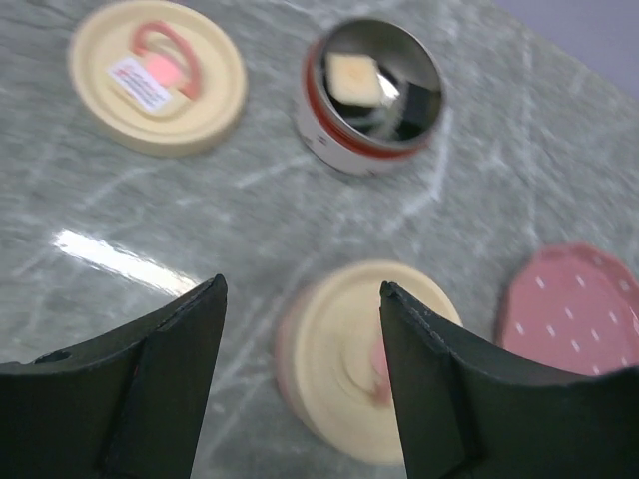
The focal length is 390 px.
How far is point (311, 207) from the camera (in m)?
0.308
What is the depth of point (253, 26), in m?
0.328
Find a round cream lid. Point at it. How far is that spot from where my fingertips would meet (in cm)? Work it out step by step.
Where the fingertips would meet: pixel (302, 288), depth ≈ 14.9 cm
Round cream lid: pixel (158, 72), depth ≈ 27.0 cm
Ahead = object depth - fingertip depth = 27.0 - 14.9 = 12.1 cm
Right of the fingertips ≈ -10.6 cm
Down from the fingertips ≈ -13.6 cm
Straight-line distance = √(ahead² + right² + down²) = √(12.1² + (-10.6)² + (-13.6)²) = 21.1 cm
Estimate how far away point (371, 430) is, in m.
0.220
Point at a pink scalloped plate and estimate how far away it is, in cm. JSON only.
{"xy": [571, 304], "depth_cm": 36.2}
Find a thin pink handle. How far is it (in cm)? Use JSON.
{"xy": [192, 90], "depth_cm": 27.5}
